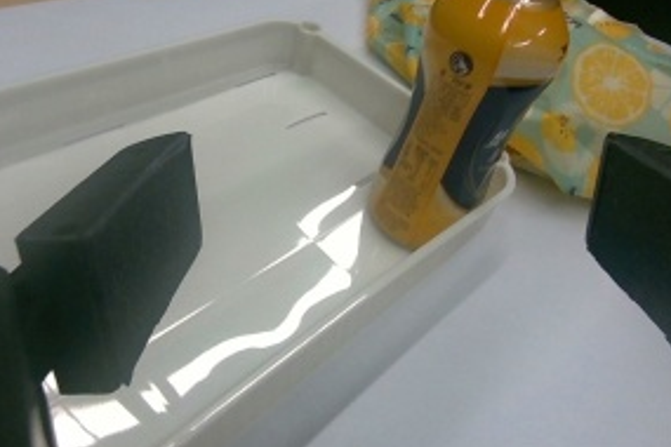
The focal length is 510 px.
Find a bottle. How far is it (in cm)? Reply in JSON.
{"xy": [464, 95], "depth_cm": 21.3}
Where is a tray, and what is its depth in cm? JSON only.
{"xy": [100, 95], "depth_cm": 29.1}
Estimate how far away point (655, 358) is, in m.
0.26
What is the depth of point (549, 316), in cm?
26.7
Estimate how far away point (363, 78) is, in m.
0.35
